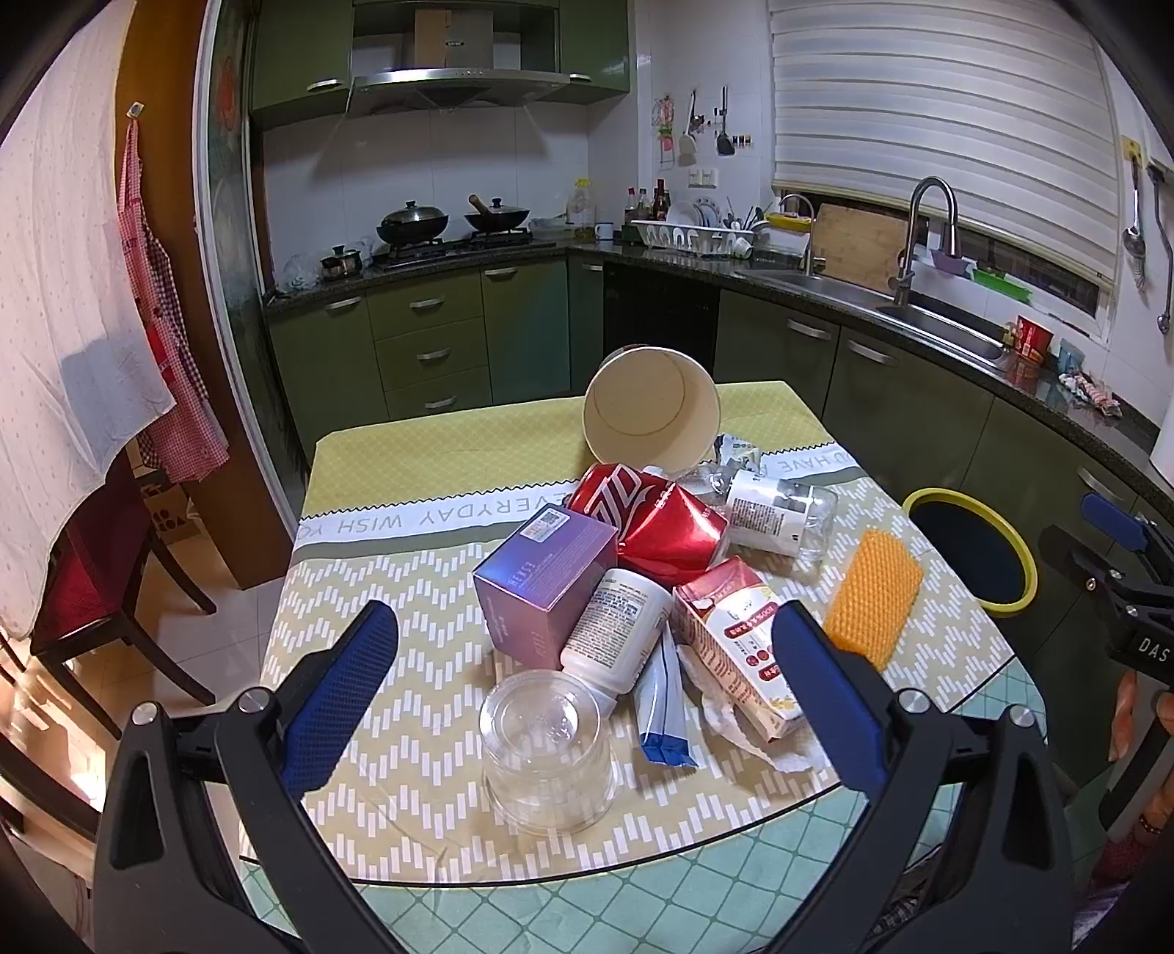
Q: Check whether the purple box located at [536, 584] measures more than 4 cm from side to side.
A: yes
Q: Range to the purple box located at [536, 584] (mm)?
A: The depth is 240 mm.
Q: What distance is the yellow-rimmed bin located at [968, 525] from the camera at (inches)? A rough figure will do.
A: Around 18 in.
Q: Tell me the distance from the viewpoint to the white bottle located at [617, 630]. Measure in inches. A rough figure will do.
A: 10 in.
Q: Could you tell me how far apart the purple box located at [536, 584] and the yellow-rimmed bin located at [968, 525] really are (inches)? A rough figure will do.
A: Straight line: 24 in.
